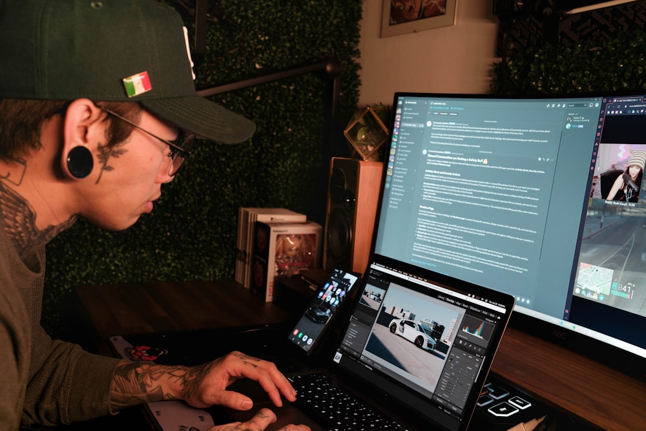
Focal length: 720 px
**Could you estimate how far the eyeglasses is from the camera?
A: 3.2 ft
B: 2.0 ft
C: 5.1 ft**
A

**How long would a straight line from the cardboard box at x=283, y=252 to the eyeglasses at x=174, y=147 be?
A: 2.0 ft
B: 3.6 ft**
A

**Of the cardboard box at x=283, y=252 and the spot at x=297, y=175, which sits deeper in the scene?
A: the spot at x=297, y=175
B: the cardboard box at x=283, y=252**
A

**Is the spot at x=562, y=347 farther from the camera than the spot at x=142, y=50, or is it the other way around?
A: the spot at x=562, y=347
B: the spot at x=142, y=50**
A

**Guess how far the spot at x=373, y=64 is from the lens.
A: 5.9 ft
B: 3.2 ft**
A

